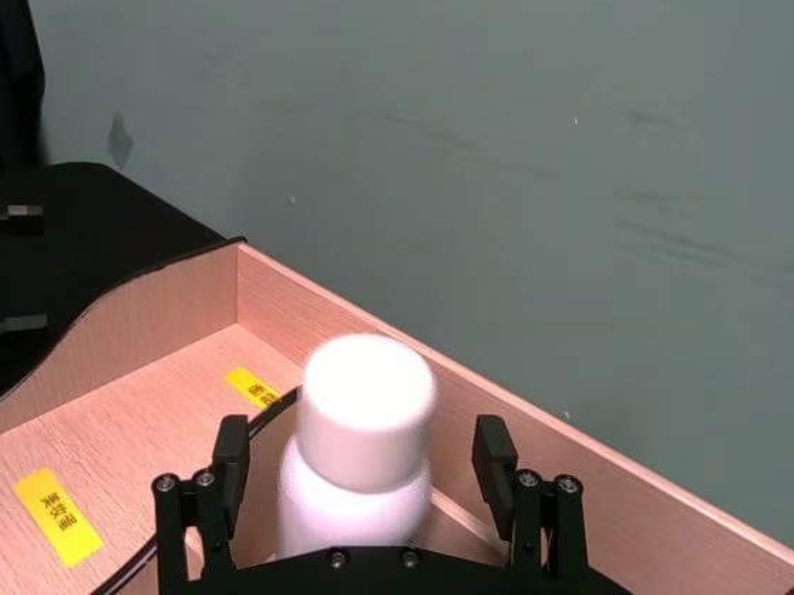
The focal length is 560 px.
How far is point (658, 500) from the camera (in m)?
0.19
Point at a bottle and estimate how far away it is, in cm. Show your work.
Pixel: (355, 484)
Edges: (287, 443), (426, 452)
Size in pixels = sqrt((426 - 287)**2 + (452 - 443)**2) = 139 px
Real size ~ 3.7 cm
Distance = focal length * real size / size in pixels = 560 * 3.7 / 139 = 14.9 cm
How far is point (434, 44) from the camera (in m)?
0.38
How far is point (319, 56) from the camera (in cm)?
45.7
